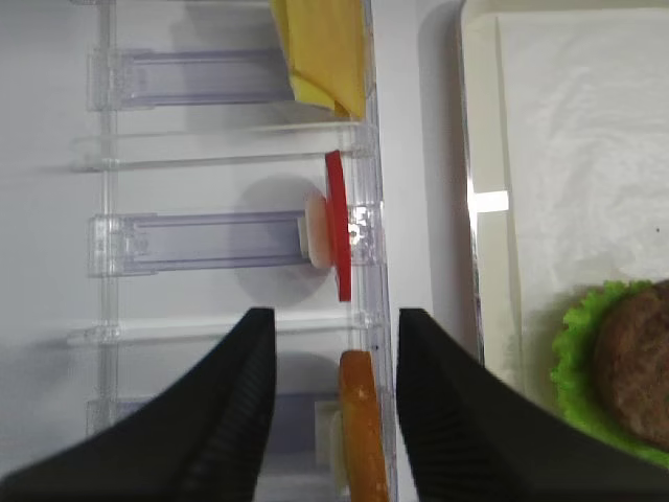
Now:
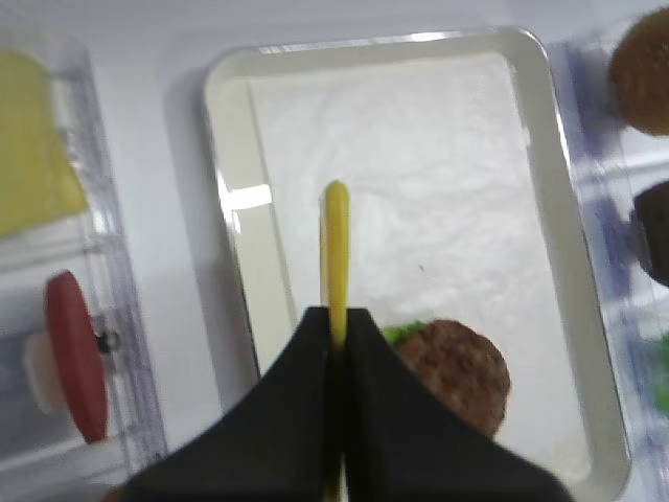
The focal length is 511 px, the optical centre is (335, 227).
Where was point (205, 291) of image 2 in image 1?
[433, 206]
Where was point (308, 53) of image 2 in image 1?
out of view
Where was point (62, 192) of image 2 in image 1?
[345, 87]
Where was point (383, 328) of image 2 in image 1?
[604, 280]
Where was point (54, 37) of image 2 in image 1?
out of view
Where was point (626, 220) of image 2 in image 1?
out of view
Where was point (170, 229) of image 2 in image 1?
[412, 146]
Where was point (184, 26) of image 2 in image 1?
out of view
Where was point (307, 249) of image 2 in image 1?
[536, 186]
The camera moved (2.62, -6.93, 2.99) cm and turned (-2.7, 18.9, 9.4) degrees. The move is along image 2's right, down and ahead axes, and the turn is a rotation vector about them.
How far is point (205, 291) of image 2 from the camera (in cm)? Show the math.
Match in image 1: (433, 206)
Lens distortion: small
Corrected for the turn = (433, 206) rotated by (2.7, -18.9, -9.4) degrees = (257, 180)
Parallax in y = 180 − 291 = -111 px
Pixels from centre = 180 − 227 = -47 px
Depth = (focal length × move down − pixels from centre × move ahead) ÷ parallax = (511 × (-6.93) − (-47) × 2.99) ÷ (-111) = (-3541.23 − (-140.53)) ÷ (-111) = -3400.7 ÷ (-111) = 30.6 cm
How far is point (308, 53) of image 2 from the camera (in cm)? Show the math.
Match in image 1: out of view, so can't triangulate
Depth ≈ 32.6 cm
